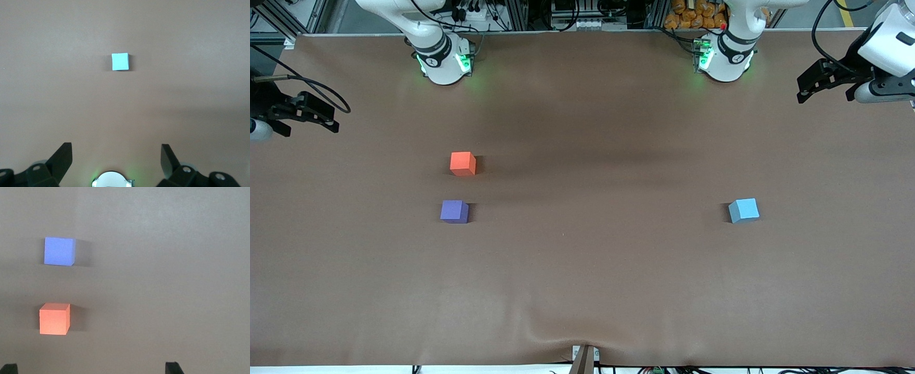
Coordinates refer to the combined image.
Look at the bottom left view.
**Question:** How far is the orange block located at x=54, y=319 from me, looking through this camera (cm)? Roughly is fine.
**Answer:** 57 cm

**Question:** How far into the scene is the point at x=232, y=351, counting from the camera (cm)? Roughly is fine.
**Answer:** 68 cm

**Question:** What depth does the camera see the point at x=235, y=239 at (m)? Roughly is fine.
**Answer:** 0.62 m

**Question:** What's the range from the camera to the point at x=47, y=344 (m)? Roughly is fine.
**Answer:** 0.65 m

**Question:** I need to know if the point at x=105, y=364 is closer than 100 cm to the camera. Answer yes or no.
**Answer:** yes

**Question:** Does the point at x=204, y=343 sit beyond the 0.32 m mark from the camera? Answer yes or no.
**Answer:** yes

